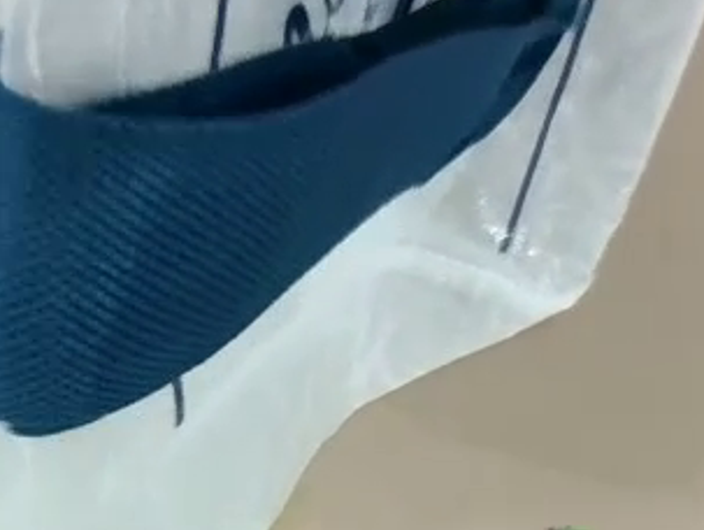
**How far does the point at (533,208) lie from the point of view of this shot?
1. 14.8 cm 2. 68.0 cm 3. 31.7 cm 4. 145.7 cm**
3

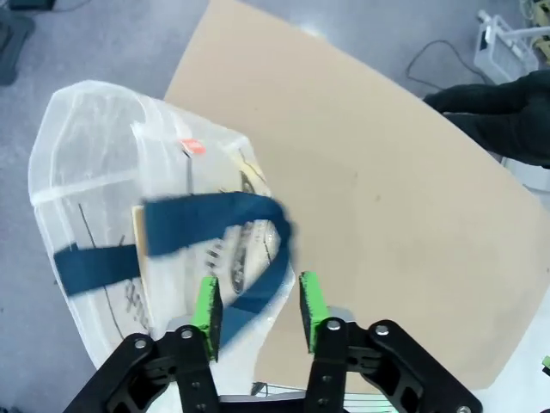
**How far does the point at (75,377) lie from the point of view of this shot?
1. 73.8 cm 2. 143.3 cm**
2

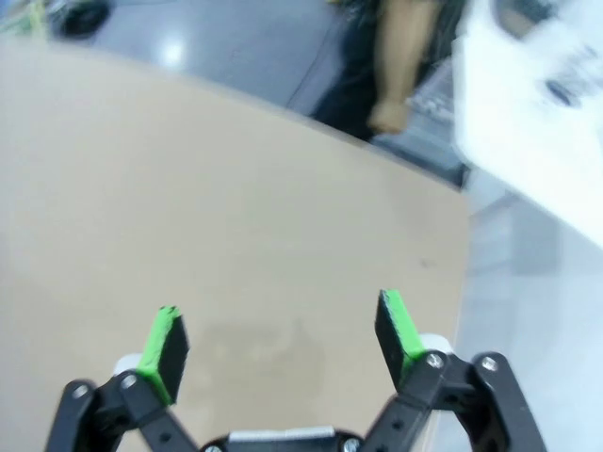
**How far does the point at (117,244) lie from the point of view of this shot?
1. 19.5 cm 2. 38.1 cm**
2

